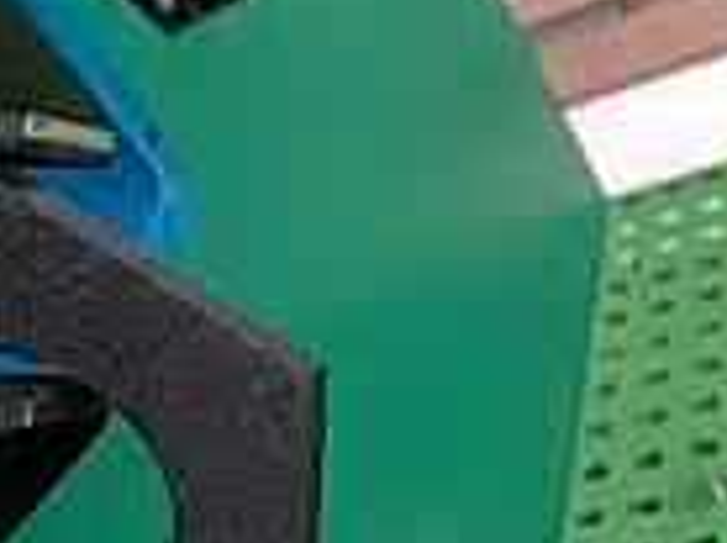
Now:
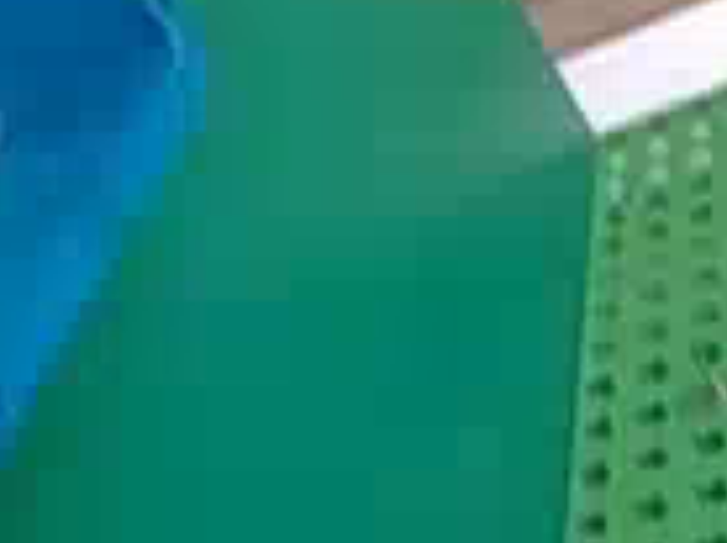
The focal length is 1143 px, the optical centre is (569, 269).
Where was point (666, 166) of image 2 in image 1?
[676, 237]
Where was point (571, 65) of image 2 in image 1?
[587, 114]
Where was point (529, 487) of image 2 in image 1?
out of view
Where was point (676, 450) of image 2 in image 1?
out of view
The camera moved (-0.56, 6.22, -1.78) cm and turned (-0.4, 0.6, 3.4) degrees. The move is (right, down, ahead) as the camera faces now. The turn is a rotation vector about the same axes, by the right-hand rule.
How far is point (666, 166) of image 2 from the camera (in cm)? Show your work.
Match in image 1: (676, 237)
Lens distortion: small
With the camera's turn undone = (676, 237) rotated by (0.4, -0.6, -3.4) degrees = (662, 223)
Parallax in y = 223 - 166 = 57 px
Pixels from centre = 223 - 269 = -46 px
Depth = (focal length * move down - pixels from centre * move ahead) / parallax = (1143 * 6.22 - (-46) * (-1.78)) / 57 = (7109.46 - 81.88) / 57 = 7027.58 / 57 = 123.3 cm
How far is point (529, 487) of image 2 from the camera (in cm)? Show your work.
Match in image 1: out of view, so can't triangulate
Estimated depth ~ 86.0 cm
